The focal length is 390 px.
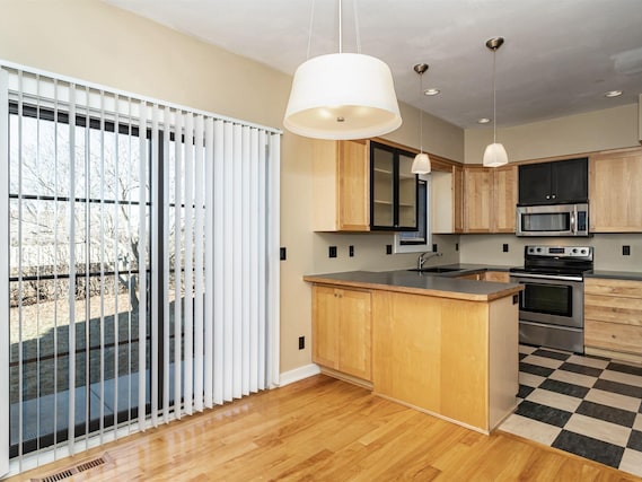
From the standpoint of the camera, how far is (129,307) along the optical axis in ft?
7.71

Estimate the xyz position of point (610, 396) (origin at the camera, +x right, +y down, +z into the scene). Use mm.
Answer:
(2241, 1205, 3012)

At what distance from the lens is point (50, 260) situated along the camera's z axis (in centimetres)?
207

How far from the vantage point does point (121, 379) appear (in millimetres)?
2331

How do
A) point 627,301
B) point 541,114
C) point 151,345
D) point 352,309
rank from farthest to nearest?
point 541,114 > point 627,301 > point 352,309 > point 151,345

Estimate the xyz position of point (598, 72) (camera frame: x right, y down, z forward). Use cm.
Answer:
(240, -146, 338)

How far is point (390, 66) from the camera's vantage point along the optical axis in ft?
10.7

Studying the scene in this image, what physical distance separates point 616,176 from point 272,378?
410 centimetres

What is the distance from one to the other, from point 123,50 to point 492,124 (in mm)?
4353

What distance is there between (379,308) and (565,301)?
8.09 feet

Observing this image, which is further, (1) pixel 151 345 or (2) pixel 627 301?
(2) pixel 627 301

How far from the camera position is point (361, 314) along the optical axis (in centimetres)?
313

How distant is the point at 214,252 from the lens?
276cm

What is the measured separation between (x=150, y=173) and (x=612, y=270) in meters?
4.85

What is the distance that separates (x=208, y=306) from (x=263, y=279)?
1.67ft

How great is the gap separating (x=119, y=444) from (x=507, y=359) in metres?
2.56

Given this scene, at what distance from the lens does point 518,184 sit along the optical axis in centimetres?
485

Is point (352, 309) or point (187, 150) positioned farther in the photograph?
point (352, 309)

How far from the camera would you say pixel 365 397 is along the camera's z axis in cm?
300

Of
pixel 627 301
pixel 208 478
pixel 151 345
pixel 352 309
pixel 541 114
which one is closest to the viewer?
pixel 208 478

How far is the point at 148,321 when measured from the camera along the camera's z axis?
2454mm

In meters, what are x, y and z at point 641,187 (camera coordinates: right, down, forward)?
(3.29, -0.54, 4.00)

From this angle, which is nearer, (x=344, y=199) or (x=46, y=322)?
(x=46, y=322)
